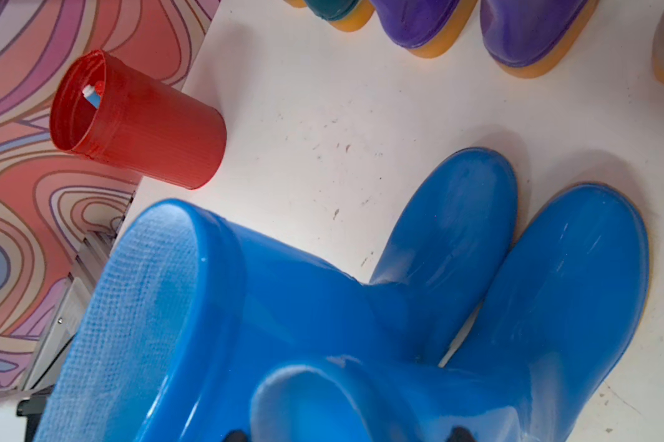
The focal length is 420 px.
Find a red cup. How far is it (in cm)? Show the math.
Location: (151, 129)
Edge pixels: (126, 167), (153, 79)
Apparent span = sqrt((153 - 126)**2 + (167 - 79)**2) = 92 px
True span ~ 9.3 cm
Depth = focal length * true span / apparent span = 420 * 9.3 / 92 = 42.5 cm
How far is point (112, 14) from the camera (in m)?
0.56
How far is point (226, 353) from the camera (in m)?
0.13
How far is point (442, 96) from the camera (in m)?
0.39
